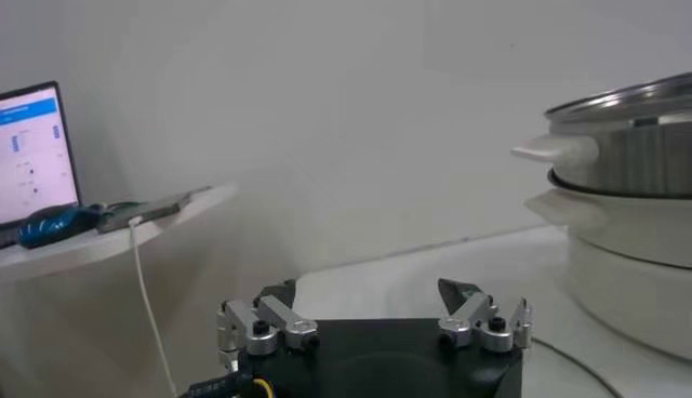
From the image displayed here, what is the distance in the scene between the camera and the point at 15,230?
563 millimetres

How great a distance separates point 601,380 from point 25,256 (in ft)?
1.720

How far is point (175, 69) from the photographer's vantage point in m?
0.670

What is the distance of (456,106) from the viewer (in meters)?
0.621

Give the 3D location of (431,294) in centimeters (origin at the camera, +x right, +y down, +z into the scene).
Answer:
(12.1, 12.6, 50.1)

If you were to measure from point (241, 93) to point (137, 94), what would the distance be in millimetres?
213

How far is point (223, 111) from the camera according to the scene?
0.676 metres

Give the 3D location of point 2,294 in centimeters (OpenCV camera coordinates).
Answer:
(-81.3, 21.2, 83.8)

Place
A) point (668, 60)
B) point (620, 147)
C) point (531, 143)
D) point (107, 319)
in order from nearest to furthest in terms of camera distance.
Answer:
point (620, 147)
point (531, 143)
point (668, 60)
point (107, 319)

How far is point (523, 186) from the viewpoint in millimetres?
635

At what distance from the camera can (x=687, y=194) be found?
0.824ft

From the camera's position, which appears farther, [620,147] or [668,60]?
[668,60]

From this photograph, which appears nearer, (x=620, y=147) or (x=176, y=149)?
(x=620, y=147)

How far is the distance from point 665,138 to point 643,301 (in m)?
0.139

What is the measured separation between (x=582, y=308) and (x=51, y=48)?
0.986m

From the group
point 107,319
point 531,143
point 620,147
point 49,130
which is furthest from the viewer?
point 107,319

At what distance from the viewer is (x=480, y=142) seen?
0.628 meters

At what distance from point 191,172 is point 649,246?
27.65 inches

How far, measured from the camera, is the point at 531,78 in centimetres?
59.6

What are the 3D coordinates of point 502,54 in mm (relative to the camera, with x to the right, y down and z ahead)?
(262, -252, 595)

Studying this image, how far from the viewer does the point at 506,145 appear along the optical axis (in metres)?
0.624

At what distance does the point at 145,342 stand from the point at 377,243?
0.586 m

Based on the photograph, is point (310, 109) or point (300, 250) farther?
point (300, 250)
